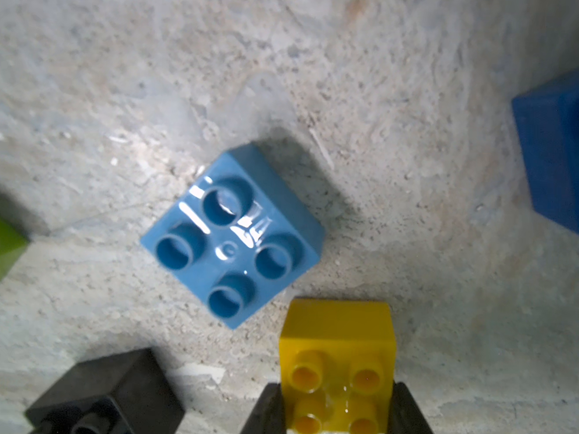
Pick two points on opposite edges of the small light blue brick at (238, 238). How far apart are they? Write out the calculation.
Real span: about 3.2 cm
Endpoints: (191, 187), (285, 288)
Span in pixels = sqrt((285 - 191)^2 + (288 - 187)^2) = 138 px
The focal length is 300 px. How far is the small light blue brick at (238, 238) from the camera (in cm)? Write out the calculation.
Distance from the camera = focal length * real span / span in pixels = 300 * 3.2 / 138 = 7.0 cm
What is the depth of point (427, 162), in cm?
8.3
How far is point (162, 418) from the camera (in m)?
0.104
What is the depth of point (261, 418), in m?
0.077
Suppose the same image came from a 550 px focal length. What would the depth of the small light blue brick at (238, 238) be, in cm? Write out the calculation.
Distance from the camera = focal length * real span / span in pixels = 550 * 3.2 / 138 = 12.8 cm
